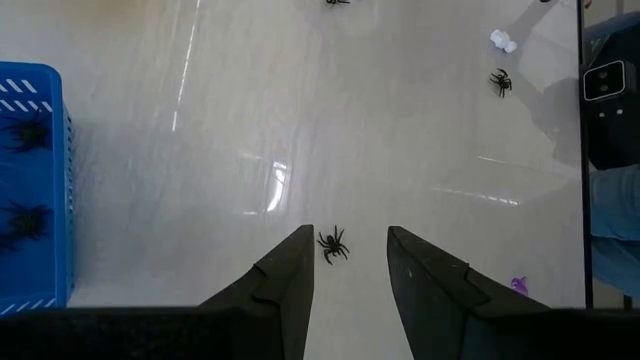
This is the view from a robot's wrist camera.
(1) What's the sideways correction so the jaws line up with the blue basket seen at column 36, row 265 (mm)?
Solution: 204 millimeters to the left.
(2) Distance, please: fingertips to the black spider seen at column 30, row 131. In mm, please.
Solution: About 246 millimeters from the black spider seen at column 30, row 131.
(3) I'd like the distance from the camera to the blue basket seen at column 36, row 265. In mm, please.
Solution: Somewhere near 216 millimeters.
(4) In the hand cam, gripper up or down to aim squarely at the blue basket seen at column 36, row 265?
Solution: Down, as the camera sees it.
